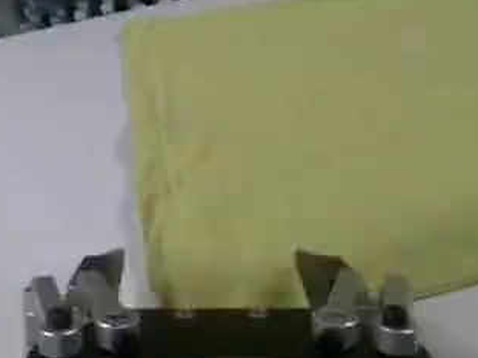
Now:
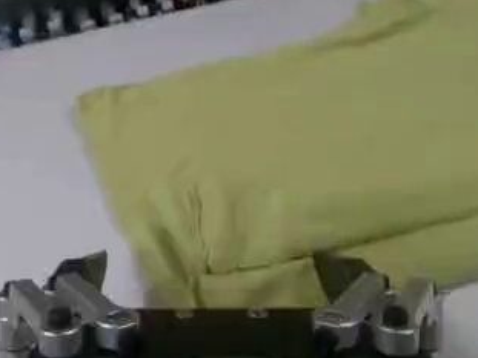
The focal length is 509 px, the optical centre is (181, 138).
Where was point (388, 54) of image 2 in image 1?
[428, 25]
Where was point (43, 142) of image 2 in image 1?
[110, 98]
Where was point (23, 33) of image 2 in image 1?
[78, 15]
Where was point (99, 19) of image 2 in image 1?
[148, 1]
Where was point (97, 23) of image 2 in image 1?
[146, 4]
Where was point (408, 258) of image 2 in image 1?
[434, 189]
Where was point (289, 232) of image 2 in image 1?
[329, 169]
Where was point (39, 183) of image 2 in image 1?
[108, 131]
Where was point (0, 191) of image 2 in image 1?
[75, 137]
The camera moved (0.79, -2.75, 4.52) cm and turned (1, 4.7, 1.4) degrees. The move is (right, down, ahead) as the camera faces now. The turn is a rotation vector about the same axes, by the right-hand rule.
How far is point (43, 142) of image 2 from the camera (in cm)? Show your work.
In image 1: (110, 98)
Lens distortion: small
Without the rotation = (110, 98) rotated by (-1, -4.7, -1.4) degrees = (66, 109)
Shift in y = 109 − 142 = -33 px
Pixels from centre = 109 − 138 = -29 px
Depth = (focal length × move down − pixels from centre × move ahead) ÷ shift = (509 × (-2.75) − (-29) × 4.52) ÷ (-33) = (-1399.75 − (-131.08)) ÷ (-33) = -1268.67 ÷ (-33) = 38.4 cm
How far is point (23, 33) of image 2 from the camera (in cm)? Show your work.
In image 1: (78, 15)
Lens distortion: small
Without the rotation = (78, 15) rotated by (-1, -4.7, -1.4) degrees = (31, 25)
Shift in x = 31 − 23 = 8 px, too small to triangulate
Estimated depth ≈ 126.8 cm
